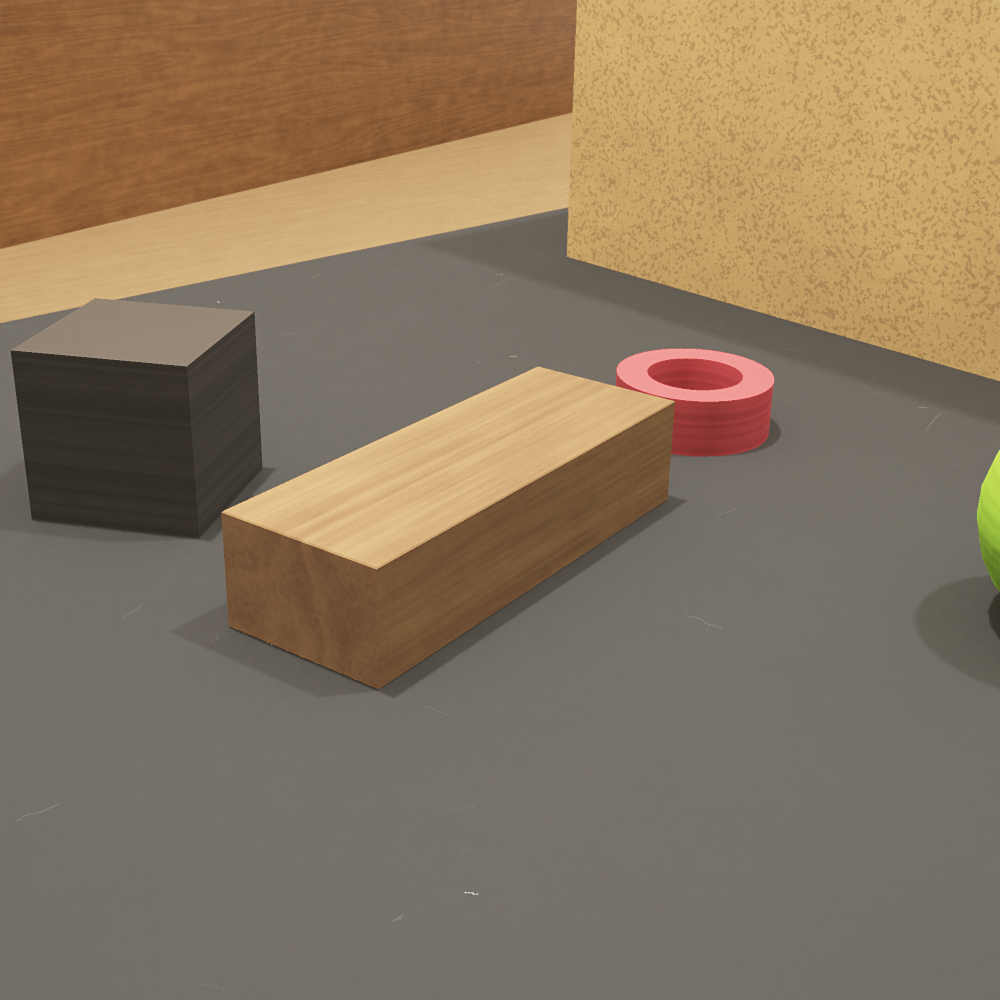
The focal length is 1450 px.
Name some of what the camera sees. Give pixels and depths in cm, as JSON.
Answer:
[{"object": "block", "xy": [139, 415], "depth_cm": 39.4}]

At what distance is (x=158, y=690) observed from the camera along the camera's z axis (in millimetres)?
334

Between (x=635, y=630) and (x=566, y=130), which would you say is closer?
(x=635, y=630)

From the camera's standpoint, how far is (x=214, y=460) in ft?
1.349

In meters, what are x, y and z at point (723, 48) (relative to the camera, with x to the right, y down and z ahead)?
(0.091, -0.185, 0.591)

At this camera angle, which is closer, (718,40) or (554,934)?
(554,934)

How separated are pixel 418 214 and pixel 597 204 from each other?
3.717m

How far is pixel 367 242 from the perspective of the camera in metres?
3.994

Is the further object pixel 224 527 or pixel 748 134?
pixel 748 134

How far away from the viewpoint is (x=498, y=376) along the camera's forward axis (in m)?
0.534

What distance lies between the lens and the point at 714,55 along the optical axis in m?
0.596

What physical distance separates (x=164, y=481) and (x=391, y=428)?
0.103 metres

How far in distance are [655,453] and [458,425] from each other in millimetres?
61

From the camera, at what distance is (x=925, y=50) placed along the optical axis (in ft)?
1.728

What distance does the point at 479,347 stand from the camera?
0.564 meters

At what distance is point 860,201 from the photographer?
564mm

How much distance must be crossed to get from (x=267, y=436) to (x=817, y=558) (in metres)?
0.184

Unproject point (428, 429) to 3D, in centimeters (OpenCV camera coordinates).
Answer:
(-2.0, -1.9, 39.9)
